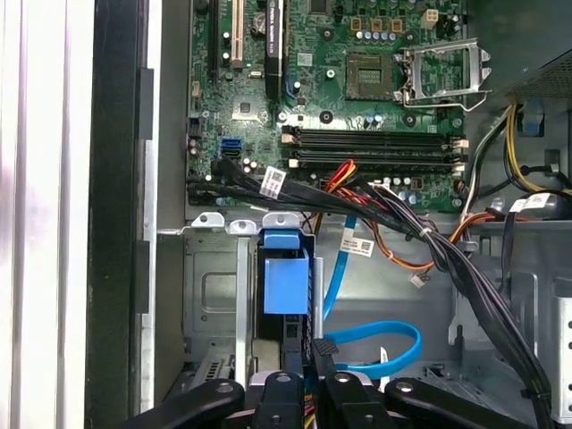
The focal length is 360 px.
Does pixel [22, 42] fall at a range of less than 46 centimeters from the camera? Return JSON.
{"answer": true}
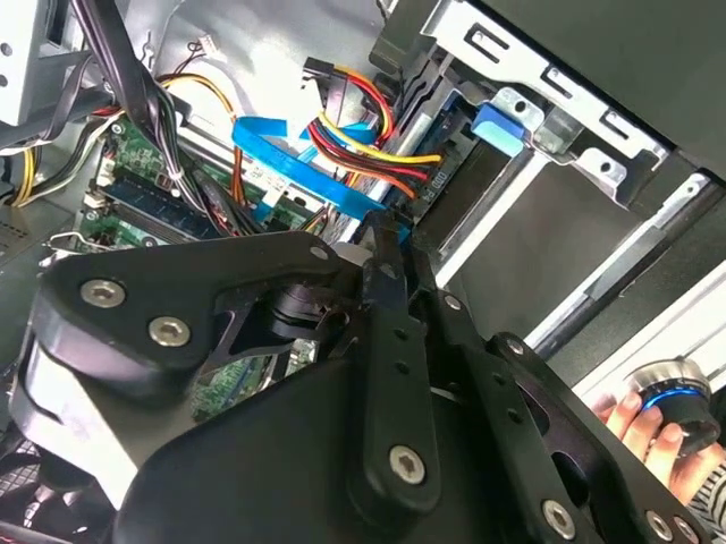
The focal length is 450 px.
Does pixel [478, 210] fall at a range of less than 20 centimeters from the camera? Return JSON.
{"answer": true}
